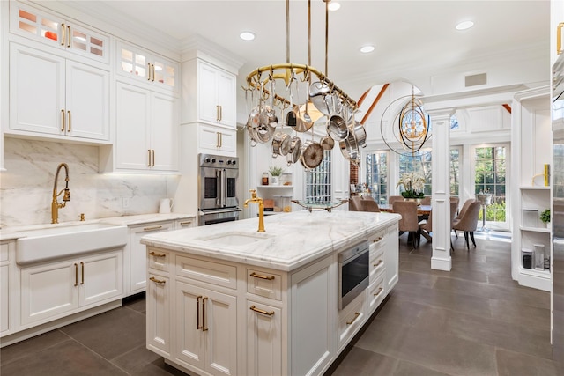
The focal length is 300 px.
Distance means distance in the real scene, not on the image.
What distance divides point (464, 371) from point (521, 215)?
8.53 feet

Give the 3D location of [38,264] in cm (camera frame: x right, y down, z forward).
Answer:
(-194, 61, 242)

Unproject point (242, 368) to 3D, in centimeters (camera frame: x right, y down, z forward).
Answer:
(-21, 96, 161)

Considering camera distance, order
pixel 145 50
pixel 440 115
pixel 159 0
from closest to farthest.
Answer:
1. pixel 159 0
2. pixel 145 50
3. pixel 440 115

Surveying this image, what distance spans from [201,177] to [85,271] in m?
1.53

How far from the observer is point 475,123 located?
23.6 ft

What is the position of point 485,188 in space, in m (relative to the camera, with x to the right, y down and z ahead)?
(4.89, 0.02, 7.31)

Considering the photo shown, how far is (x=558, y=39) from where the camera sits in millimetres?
1781

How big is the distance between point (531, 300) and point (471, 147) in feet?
17.0

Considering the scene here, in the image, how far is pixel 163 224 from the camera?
3.38 meters

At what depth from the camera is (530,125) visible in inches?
144

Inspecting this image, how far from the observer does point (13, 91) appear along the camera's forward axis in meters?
2.47

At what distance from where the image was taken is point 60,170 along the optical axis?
3053mm

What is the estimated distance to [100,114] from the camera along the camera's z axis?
3057 mm

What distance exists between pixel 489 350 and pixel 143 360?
8.25 ft

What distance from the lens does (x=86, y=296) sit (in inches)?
107

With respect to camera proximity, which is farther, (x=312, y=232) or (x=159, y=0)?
(x=159, y=0)

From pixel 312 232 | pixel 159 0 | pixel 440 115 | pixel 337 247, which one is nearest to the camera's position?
pixel 337 247

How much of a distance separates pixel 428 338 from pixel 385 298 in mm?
789

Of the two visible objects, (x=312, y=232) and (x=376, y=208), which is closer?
(x=312, y=232)

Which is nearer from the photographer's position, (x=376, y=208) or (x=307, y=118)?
(x=307, y=118)

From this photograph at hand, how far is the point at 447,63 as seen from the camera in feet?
13.5

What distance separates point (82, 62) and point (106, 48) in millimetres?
310
